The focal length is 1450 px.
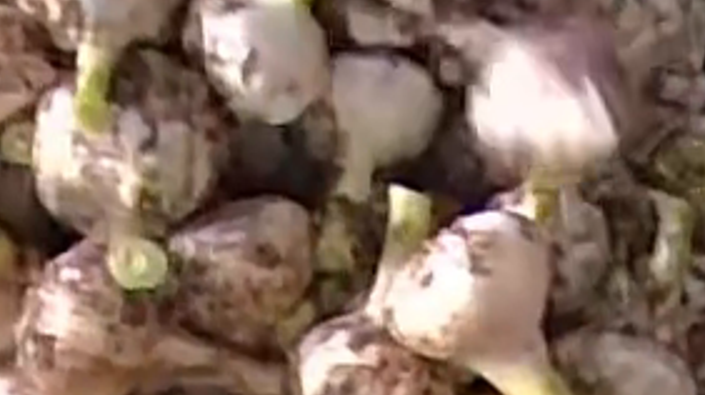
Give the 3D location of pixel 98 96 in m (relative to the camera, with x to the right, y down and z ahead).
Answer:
(-0.075, -0.030, 0.429)

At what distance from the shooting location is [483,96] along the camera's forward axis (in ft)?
1.545

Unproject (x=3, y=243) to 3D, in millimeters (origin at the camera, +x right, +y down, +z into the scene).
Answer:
(-112, 15, 466)

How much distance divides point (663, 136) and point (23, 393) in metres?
0.245

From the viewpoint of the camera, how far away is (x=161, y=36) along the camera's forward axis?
0.464m

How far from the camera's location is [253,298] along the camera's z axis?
45.5 centimetres

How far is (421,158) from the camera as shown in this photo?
0.508m

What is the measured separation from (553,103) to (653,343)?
0.277 feet

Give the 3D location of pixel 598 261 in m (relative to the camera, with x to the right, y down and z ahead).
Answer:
(0.081, 0.021, 0.482)

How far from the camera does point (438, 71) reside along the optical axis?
0.512m

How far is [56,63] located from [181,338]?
3.68 inches

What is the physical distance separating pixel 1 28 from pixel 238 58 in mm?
73

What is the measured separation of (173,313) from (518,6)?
176 mm

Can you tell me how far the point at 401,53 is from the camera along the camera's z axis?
0.500m

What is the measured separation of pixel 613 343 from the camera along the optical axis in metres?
0.463

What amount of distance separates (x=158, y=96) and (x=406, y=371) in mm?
113

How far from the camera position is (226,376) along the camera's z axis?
0.462 metres

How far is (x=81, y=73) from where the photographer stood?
1.444ft
